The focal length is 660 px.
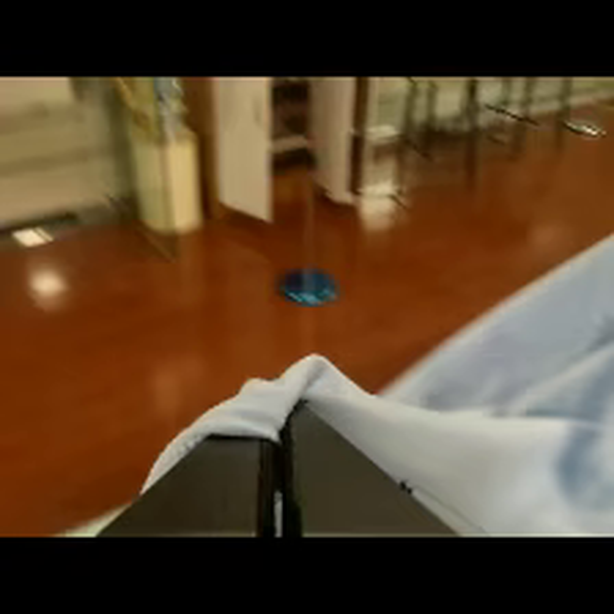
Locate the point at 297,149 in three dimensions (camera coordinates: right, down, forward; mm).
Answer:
(49, -691, 2695)

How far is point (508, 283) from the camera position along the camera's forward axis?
7.074ft

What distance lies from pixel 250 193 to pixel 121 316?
2.335ft

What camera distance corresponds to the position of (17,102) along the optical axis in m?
1.98

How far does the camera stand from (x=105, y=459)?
144.1 centimetres

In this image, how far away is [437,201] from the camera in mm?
2655

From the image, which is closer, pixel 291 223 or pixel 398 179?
pixel 291 223

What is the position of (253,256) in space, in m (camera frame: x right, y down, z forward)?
(-0.108, -0.209, 2.224)

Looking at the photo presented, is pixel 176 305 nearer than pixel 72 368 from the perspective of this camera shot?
No

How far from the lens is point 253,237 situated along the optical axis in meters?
2.34

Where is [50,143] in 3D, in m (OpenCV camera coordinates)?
(-0.750, -0.557, 2.103)

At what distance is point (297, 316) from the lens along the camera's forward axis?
194.6cm

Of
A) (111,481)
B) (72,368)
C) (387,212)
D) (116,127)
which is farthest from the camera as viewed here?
(387,212)

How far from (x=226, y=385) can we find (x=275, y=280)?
21.03 inches

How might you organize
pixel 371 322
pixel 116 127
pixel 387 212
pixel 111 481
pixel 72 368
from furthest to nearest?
1. pixel 387 212
2. pixel 116 127
3. pixel 371 322
4. pixel 72 368
5. pixel 111 481

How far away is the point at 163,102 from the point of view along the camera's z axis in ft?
6.74

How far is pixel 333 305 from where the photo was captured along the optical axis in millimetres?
2000

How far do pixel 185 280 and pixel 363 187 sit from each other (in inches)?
39.57

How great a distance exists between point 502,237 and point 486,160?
758 millimetres

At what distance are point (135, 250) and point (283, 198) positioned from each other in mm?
672

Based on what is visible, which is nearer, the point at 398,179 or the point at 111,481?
the point at 111,481

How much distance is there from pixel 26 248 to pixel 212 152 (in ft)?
2.32

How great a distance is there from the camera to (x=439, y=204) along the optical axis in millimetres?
2629
